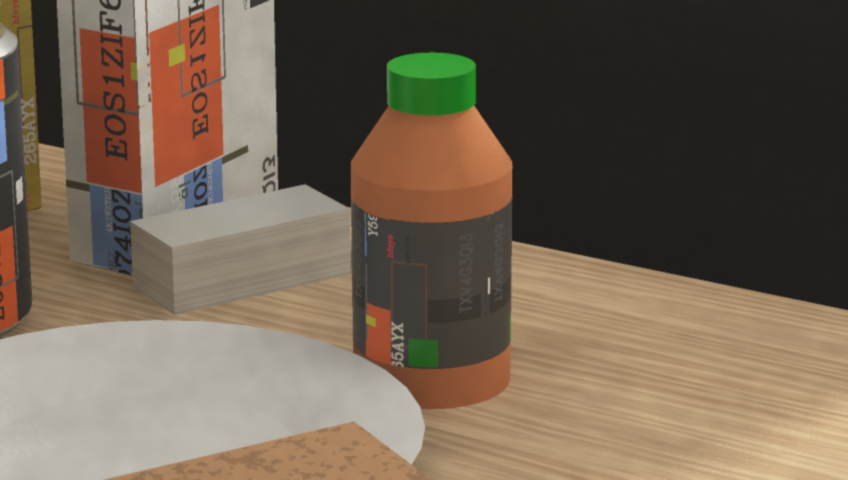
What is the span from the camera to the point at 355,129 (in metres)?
1.393

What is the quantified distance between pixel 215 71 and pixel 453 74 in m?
0.180

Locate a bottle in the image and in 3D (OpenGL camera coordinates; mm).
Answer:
[433,238], at (3, 0, -930)

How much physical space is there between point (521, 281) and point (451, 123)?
0.486 feet

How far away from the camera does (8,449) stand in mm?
913

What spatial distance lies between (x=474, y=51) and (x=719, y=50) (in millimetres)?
131

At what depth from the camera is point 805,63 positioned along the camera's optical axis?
125.0 centimetres

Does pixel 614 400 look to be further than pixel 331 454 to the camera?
Yes

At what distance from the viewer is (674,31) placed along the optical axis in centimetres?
128.0

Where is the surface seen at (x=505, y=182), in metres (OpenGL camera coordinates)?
(0.028, 0.019, -0.940)

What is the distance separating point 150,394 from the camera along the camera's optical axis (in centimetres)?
95.5

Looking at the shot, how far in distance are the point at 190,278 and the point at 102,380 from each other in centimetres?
8.4

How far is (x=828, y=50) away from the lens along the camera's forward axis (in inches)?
48.89

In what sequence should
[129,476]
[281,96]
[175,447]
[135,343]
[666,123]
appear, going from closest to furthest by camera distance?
[129,476] → [175,447] → [135,343] → [666,123] → [281,96]

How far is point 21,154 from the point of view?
39.56 inches

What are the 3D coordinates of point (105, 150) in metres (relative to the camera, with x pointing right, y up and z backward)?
(-0.121, 0.034, -1.058)

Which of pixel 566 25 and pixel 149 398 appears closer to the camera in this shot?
pixel 149 398

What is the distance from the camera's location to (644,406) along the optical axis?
95.4 cm
